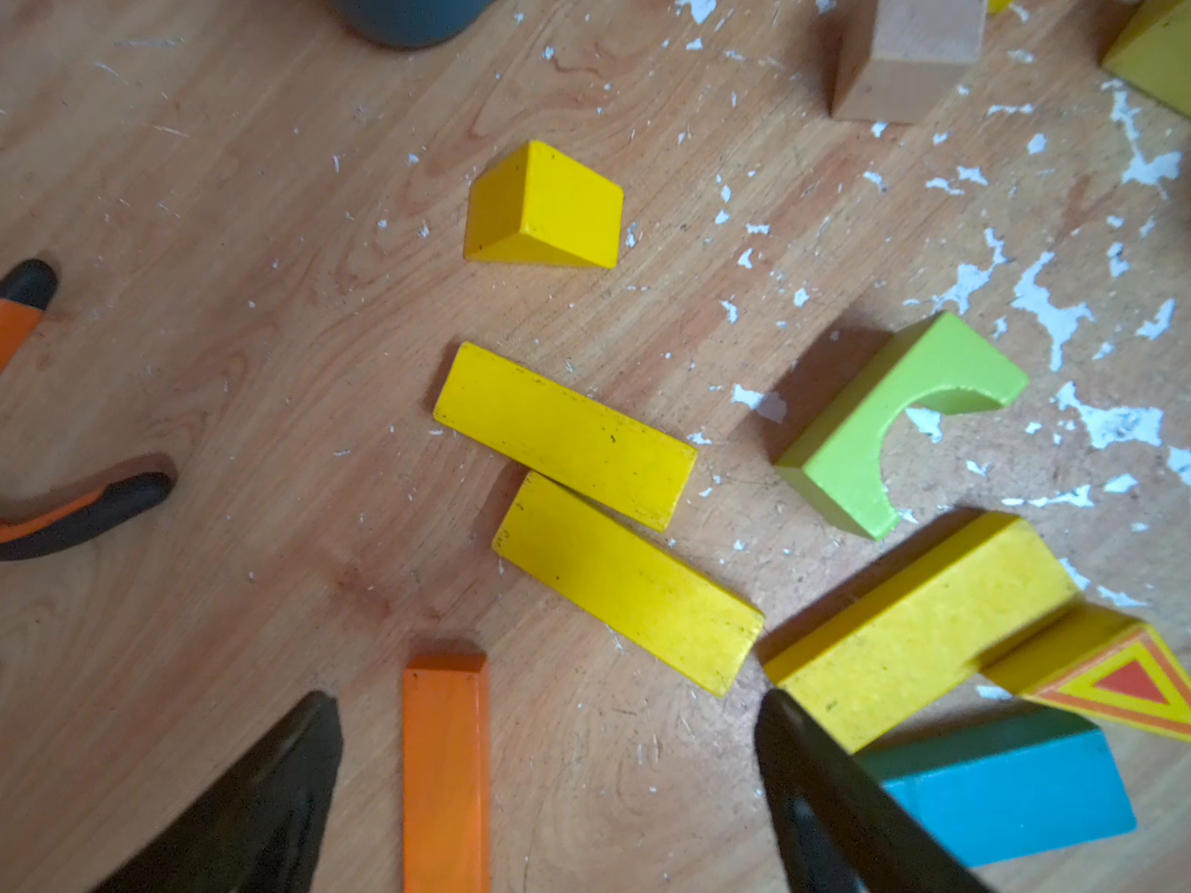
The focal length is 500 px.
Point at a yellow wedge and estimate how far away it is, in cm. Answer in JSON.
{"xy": [545, 205], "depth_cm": 16.6}
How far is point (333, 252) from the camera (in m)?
0.20
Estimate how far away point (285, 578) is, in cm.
20.1
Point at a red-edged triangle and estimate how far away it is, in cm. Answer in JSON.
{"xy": [1126, 681], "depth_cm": 13.6}
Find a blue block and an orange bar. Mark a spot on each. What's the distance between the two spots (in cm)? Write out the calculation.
Blue block: at (1005, 789), depth ≈ 15.1 cm
Orange bar: at (446, 772), depth ≈ 17.5 cm
Difference in the image plane ≈ 17.4 cm
Depth difference = 17.5 − 15.1 = 2.4 cm
Straight-line distance = √(difference in the image plane² + depth difference²) = √(17.4² + 2.4²) = 17.6 cm
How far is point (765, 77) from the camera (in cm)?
18.0
